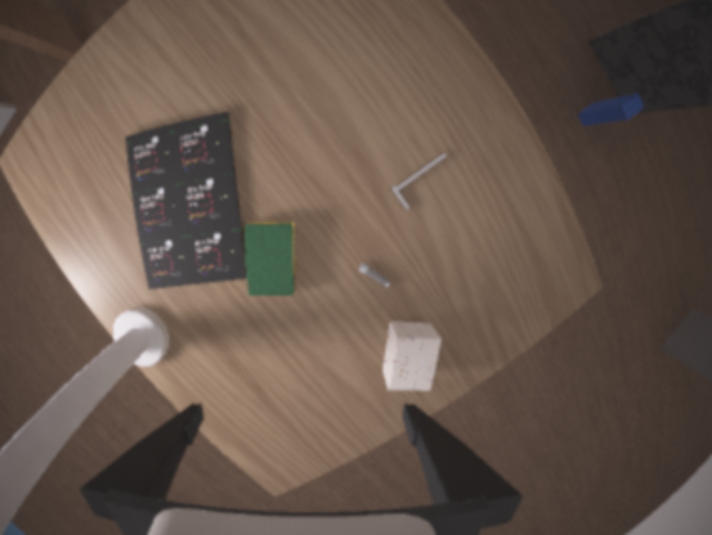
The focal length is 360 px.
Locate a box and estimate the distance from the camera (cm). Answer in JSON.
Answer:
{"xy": [411, 355], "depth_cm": 43.5}

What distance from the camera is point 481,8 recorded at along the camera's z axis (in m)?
1.19

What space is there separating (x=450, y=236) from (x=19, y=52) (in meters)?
2.19

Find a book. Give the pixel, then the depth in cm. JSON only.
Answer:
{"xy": [187, 202], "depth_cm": 41.1}

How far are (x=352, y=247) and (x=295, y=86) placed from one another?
220 millimetres

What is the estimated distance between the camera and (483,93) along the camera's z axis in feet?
1.38

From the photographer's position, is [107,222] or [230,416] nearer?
[107,222]

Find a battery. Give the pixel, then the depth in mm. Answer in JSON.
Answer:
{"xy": [374, 274], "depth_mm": 453}

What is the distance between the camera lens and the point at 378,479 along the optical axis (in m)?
1.67

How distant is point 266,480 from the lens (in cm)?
53.5

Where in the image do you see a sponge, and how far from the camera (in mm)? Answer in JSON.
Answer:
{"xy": [270, 258], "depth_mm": 423}

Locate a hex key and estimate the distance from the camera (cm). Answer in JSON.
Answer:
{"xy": [412, 177], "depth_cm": 43.1}

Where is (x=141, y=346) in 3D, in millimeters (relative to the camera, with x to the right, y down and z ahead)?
(-292, 105, 414)

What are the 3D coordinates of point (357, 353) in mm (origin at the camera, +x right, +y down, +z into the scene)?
(3, 121, 488)

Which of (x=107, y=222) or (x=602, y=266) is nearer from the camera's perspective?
(x=107, y=222)

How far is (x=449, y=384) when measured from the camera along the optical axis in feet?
1.68

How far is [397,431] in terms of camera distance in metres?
0.53

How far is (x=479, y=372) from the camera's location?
51.3 centimetres

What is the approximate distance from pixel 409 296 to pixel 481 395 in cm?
137.4

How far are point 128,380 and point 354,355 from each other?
1.52 meters

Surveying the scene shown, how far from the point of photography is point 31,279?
49.95 inches
